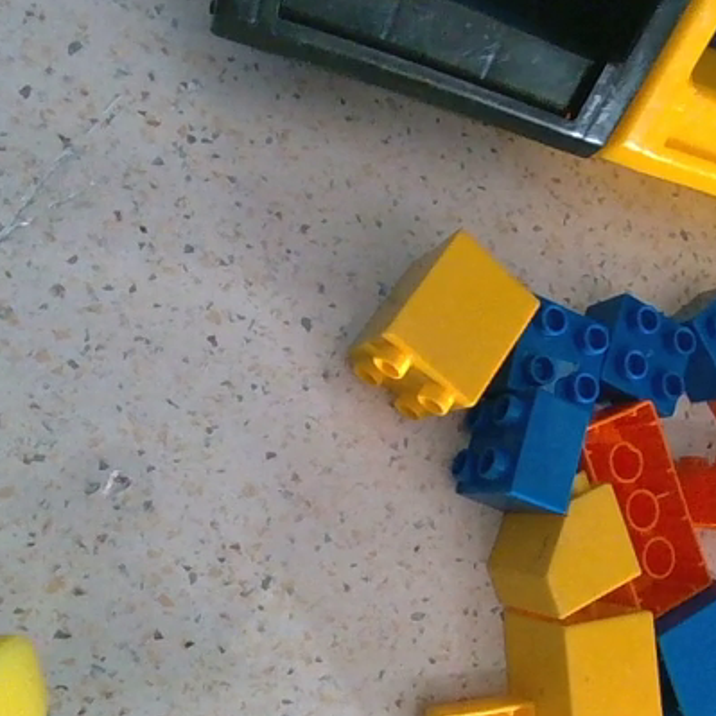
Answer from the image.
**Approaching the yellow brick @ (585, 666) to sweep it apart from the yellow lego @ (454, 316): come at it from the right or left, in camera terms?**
left

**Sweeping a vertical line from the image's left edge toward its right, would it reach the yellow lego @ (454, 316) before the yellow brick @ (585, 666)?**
yes

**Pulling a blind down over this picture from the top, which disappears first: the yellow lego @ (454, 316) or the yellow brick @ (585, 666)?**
the yellow lego

